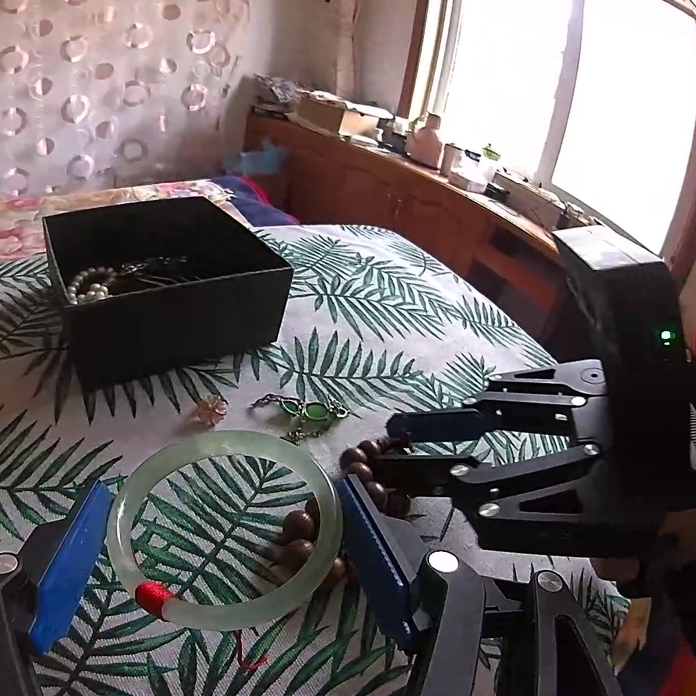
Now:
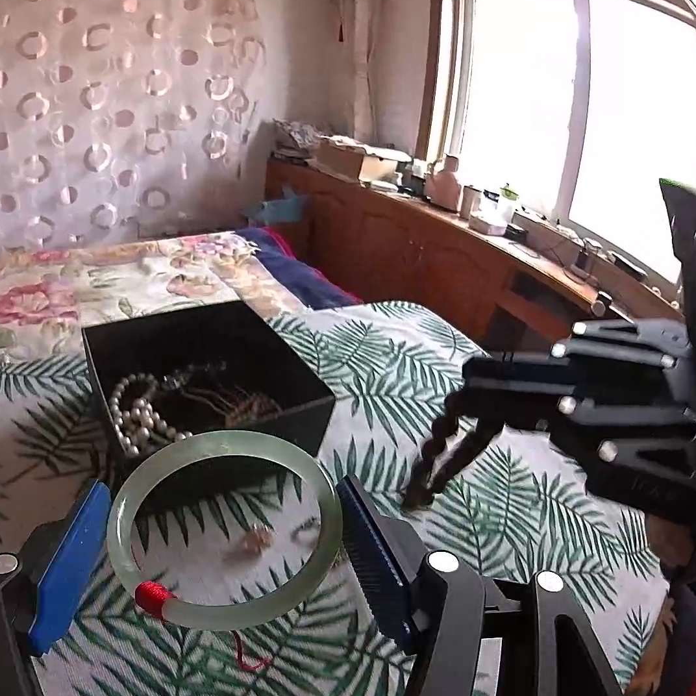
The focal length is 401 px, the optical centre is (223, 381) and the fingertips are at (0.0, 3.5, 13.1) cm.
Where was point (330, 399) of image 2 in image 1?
[286, 269]
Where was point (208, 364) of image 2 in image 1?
[168, 258]
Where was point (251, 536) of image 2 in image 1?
[202, 407]
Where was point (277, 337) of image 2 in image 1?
[236, 223]
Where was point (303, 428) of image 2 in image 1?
[261, 298]
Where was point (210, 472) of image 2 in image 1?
[163, 348]
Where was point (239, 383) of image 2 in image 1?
[199, 273]
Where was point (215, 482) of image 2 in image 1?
[168, 358]
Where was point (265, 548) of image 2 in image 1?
[217, 420]
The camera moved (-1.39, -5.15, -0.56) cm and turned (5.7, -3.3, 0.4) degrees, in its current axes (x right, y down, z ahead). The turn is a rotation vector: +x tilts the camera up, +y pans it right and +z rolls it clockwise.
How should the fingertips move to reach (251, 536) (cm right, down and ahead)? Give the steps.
In image 1: (202, 407)
Lens distortion: too large to triangulate
Depth by eye ~ 20.6 cm
Right of the camera ~ 1.5 cm
Down from the camera ~ 8.4 cm
Offset = (right, down, depth) - fingertips = (1.5, 8.4, 20.6) - (0.0, 3.5, 13.1) = (1.5, 4.9, 7.5) cm
Would closing now pinch that exact spot? no
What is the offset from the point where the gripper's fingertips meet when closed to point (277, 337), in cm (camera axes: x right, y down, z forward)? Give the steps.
In image 1: (236, 223)
Lens distortion: too large to triangulate
Depth by eye ~ 27.2 cm
Right of the camera = (x - centre x) * depth / focal length = (277 - 223) * 27.2 / 401 = 3.7 cm
Down from the camera = (y - centre y) * depth / focal length = (337 - 381) * 27.2 / 401 = -3.0 cm
Offset = (right, down, depth) - fingertips = (3.7, -3.0, 27.2) - (0.0, 3.5, 13.1) = (3.7, -6.5, 14.1) cm
Would closing now pinch that exact spot? no
